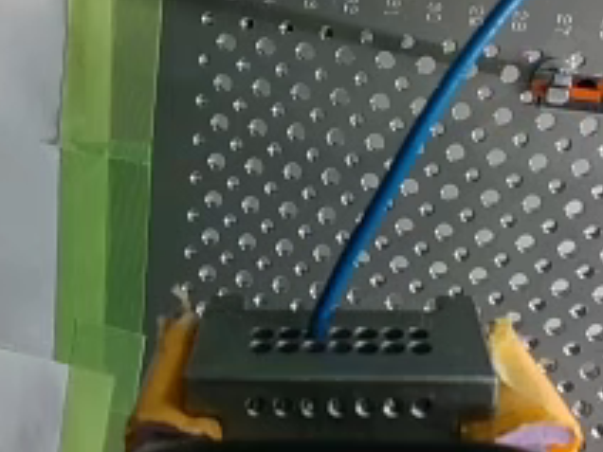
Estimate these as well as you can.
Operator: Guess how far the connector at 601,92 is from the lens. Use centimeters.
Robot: 24.9 centimeters
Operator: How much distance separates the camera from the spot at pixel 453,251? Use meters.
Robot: 0.426 meters
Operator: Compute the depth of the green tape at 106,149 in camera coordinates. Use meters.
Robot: 0.450 meters
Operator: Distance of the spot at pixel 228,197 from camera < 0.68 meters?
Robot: yep
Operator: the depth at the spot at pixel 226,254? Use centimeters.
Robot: 45.0 centimeters
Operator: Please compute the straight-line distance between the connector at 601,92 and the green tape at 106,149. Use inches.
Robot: 10.9 inches
